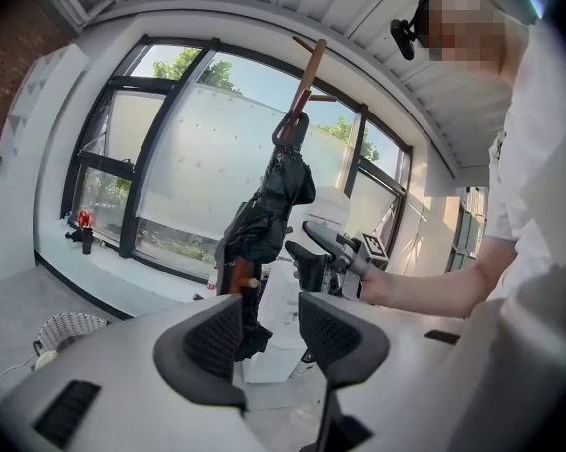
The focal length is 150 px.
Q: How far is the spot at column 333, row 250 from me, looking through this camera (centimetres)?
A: 25.3 cm
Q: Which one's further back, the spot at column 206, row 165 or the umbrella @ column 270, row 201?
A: The spot at column 206, row 165
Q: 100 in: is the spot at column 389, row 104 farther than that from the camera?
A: No
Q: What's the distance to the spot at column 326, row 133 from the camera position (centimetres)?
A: 127.8 cm
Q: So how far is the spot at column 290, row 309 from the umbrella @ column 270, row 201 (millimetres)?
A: 640 mm
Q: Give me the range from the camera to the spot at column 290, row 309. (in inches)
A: 27.4 in
